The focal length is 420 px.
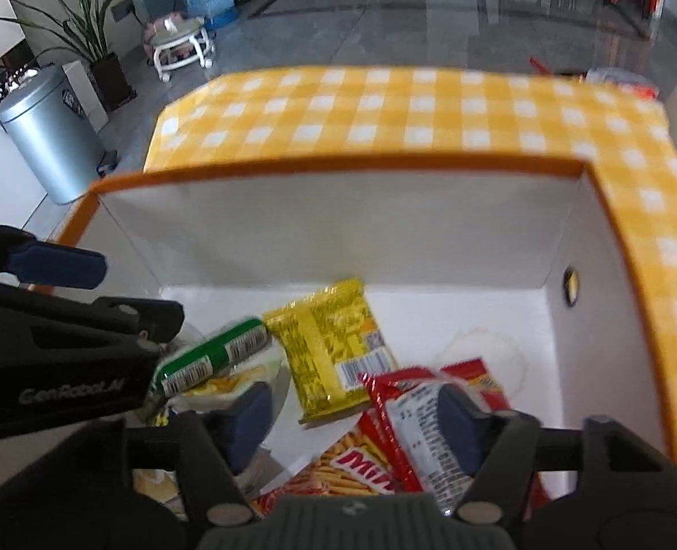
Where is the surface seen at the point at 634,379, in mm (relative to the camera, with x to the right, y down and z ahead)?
(117, 41, 136)

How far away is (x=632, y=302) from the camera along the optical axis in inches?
5.57

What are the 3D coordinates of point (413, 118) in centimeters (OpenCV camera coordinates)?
(7.5, -16.0, 41.2)

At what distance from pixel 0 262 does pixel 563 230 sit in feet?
0.905

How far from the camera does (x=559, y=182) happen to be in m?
0.192

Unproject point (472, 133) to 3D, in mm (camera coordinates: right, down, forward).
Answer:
(129, -139, 386)

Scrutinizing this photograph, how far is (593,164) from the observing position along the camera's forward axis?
0.177 m

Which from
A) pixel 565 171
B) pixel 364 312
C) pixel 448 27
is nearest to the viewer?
pixel 565 171

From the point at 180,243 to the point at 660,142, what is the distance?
480 mm

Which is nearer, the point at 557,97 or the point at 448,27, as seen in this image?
the point at 557,97

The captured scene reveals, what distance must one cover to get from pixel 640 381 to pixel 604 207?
81 mm

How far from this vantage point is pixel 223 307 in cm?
29.9

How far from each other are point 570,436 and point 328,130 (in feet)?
1.281

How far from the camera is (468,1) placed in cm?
178.8

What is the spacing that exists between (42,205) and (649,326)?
5.135ft

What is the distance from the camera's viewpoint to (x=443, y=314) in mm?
269

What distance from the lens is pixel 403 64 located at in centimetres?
136.9

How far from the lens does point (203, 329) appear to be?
0.953 ft

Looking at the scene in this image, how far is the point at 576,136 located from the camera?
14.47 inches

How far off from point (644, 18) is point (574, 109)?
2316 millimetres

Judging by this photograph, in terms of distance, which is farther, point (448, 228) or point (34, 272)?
point (448, 228)

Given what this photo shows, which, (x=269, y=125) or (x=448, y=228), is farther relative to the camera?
(x=269, y=125)

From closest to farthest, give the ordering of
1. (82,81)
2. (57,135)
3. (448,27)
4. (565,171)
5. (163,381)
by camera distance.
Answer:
(565,171) < (163,381) < (57,135) < (82,81) < (448,27)
